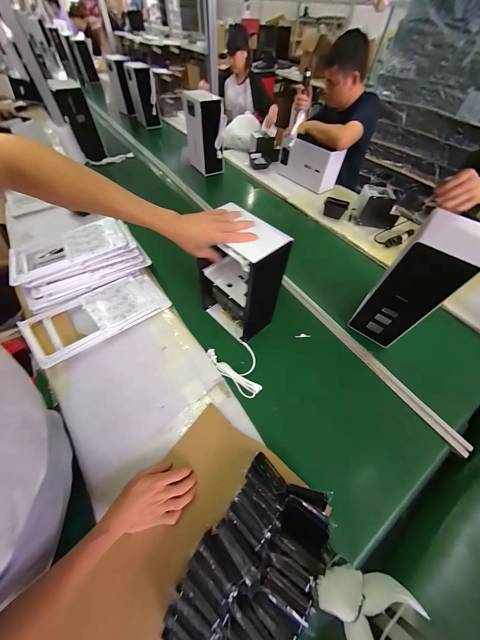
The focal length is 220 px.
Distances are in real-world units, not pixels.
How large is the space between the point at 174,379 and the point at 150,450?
0.594 feet

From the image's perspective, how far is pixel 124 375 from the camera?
2.160ft

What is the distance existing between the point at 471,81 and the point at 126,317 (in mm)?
2889

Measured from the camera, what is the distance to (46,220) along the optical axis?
1.057m

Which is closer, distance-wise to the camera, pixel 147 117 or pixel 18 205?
pixel 18 205

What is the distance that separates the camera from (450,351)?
0.825 metres

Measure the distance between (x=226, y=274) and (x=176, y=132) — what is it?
7.252 ft

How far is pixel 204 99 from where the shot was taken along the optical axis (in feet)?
3.967

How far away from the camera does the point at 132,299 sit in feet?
2.509

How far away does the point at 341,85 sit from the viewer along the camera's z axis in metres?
1.139

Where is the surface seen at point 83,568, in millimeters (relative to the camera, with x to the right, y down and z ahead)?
(-237, 377, 334)

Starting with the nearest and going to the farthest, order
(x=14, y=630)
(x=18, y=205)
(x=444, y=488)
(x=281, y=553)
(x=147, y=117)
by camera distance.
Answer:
(x=14, y=630), (x=281, y=553), (x=444, y=488), (x=18, y=205), (x=147, y=117)

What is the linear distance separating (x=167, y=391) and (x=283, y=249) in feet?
1.620

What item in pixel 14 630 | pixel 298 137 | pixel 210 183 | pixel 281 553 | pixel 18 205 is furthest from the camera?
pixel 210 183

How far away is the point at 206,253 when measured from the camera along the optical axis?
500 millimetres

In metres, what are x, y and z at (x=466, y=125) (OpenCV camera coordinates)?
(1.806, -1.546, 1.755)

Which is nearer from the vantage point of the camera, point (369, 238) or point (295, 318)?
point (295, 318)

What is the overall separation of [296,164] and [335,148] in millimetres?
226

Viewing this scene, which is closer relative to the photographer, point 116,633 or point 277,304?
point 116,633

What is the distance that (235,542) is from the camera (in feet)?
1.338

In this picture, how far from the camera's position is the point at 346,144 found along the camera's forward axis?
1.181 meters

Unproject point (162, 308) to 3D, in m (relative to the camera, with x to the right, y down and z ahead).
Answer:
(-0.272, -0.041, 0.777)

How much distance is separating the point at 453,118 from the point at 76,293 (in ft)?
9.710
